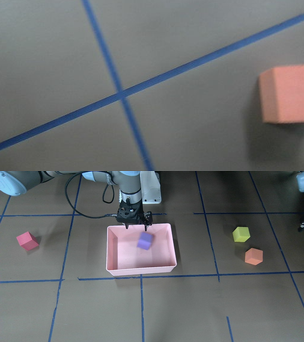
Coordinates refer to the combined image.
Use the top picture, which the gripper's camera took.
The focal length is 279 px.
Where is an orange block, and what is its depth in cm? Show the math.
Location: (296, 92)
Edge pixels: (293, 65), (298, 123)
Size in the image = sqrt((298 - 293)**2 + (123 - 65)**2) = 58 px
Real size ~ 6.5 cm
Depth = focal length * real size / size in the image = 279 * 6.5 / 58 = 31.3 cm
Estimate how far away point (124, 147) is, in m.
0.38
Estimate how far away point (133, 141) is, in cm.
38.1
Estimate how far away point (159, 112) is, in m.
0.38
